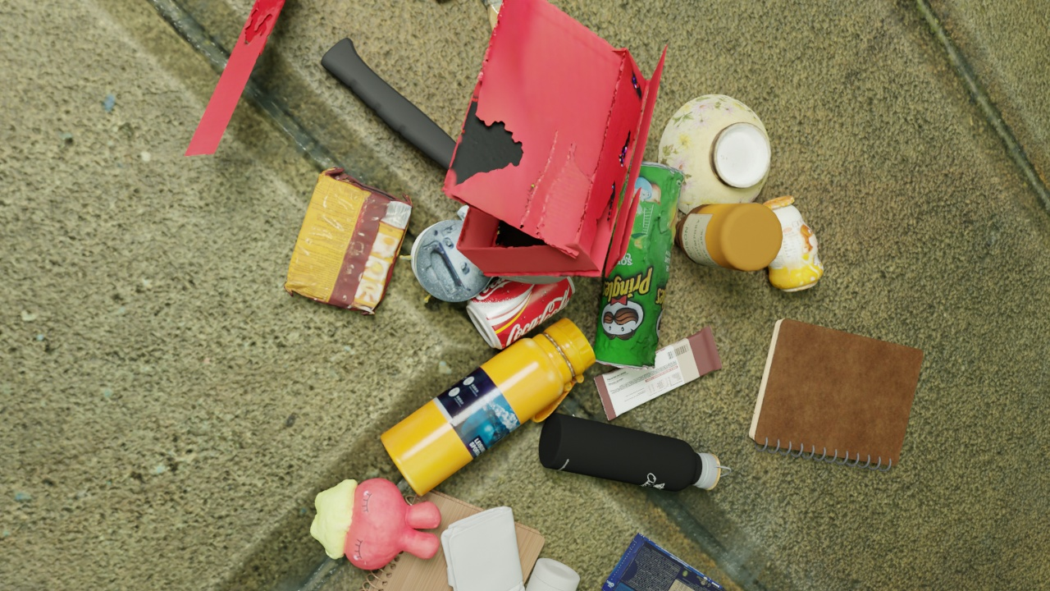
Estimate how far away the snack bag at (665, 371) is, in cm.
88.3
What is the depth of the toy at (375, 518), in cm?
77.4
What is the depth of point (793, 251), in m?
0.85
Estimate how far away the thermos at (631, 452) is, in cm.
86.1
